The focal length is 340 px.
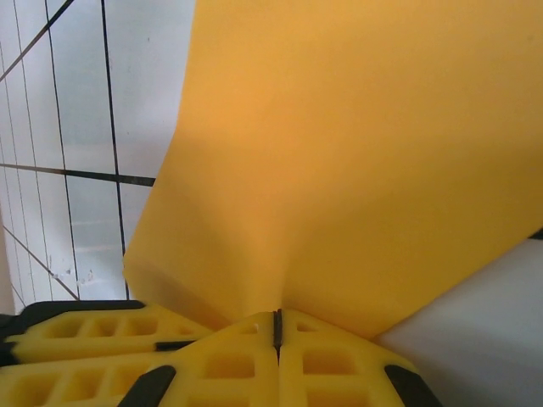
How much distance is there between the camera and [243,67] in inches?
3.66

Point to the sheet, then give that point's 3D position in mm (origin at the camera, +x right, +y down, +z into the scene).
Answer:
(356, 144), at (18, -14, 72)

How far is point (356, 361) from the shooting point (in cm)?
6.5

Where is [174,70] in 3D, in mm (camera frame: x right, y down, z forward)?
(-36, -50, 122)

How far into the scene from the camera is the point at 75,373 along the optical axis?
0.09 meters

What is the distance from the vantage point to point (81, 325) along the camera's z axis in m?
0.11

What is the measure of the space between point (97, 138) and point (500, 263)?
19.5 centimetres

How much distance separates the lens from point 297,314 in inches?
3.37

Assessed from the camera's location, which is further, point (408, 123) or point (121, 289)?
point (121, 289)

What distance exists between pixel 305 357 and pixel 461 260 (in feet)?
0.12

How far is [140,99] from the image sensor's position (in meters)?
0.14

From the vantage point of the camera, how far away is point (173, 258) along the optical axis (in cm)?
13.8

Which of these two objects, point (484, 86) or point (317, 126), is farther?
point (317, 126)

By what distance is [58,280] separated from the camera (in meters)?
0.30

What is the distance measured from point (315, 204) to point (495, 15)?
4.9 centimetres

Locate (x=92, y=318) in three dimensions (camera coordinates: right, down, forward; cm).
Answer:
(-6.0, 3.7, 11.1)

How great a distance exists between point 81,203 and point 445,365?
0.23 meters

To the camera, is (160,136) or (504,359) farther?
(160,136)
